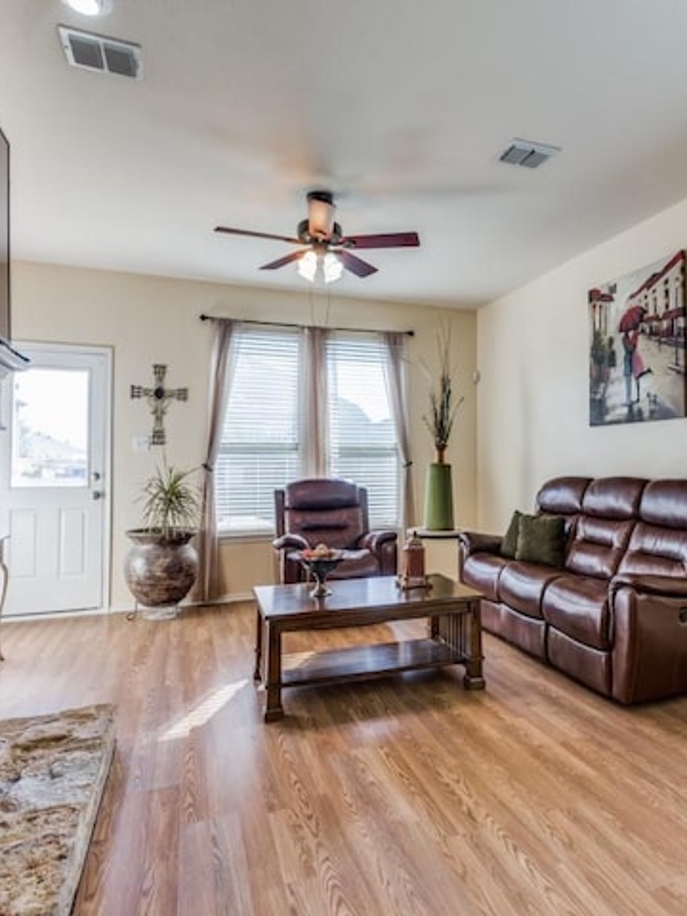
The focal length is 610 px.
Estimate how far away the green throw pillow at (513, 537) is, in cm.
421.9
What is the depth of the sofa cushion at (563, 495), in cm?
428.1
